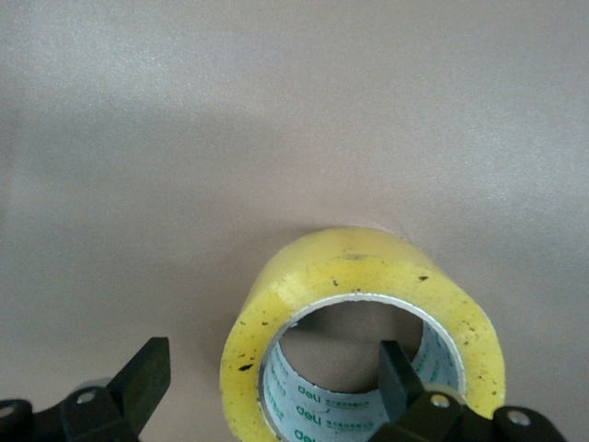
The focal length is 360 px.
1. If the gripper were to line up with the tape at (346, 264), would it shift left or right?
From what I can see, right.
